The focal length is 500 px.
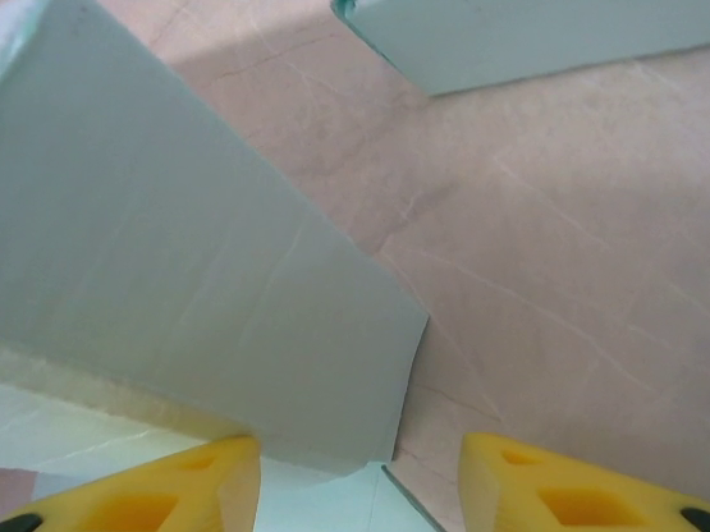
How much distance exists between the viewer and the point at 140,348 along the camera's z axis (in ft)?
0.23

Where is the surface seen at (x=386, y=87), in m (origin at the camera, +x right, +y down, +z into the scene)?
(0.010, -0.054, 0.152)

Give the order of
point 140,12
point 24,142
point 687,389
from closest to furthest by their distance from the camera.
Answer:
point 24,142 < point 687,389 < point 140,12

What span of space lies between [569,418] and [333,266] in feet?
0.19

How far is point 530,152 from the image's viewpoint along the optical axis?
0.12 meters

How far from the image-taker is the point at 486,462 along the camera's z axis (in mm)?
76

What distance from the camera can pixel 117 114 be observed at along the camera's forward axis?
0.204ft

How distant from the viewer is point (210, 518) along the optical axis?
0.07 metres

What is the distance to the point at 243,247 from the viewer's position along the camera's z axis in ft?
0.27

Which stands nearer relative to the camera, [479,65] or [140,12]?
[479,65]

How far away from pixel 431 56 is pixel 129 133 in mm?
81

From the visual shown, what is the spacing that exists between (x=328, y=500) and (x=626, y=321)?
0.09m

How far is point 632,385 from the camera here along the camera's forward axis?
9.9cm

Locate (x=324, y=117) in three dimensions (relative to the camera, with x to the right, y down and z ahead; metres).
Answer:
(-0.010, -0.049, 0.165)

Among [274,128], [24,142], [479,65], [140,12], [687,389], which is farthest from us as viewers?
[140,12]

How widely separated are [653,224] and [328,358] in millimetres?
72

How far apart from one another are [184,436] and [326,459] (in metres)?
0.04

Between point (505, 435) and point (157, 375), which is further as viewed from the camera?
point (505, 435)

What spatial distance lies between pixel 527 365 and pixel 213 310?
2.78 inches

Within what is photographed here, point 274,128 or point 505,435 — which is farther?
point 274,128

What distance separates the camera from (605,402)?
10.1 cm

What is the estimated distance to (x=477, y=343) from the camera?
120 millimetres

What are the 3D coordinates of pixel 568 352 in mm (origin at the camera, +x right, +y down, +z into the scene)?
(46, 18, 107)
